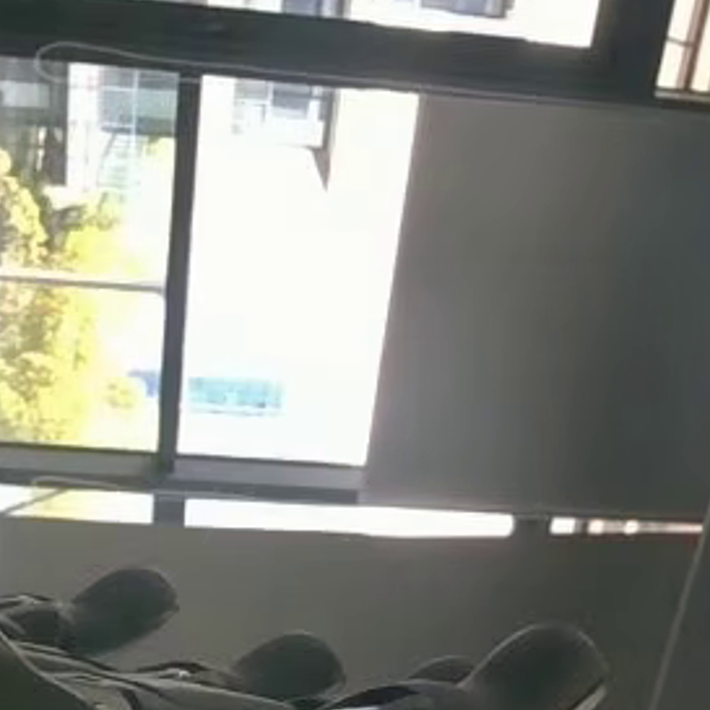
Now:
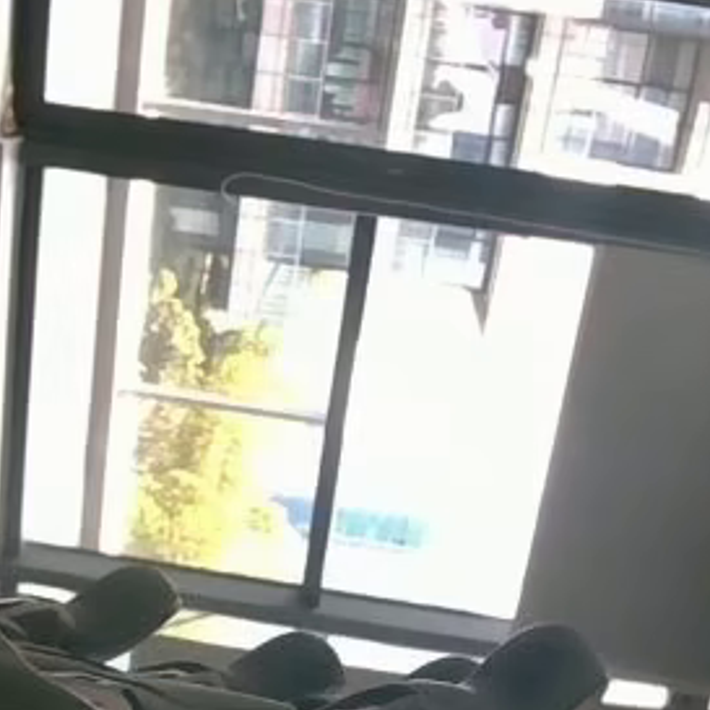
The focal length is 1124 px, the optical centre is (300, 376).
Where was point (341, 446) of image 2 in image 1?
[186, 312]
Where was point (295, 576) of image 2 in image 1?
[149, 444]
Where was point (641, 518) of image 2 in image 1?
[479, 361]
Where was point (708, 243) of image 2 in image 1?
[533, 87]
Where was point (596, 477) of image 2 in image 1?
[436, 324]
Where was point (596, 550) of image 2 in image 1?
[440, 394]
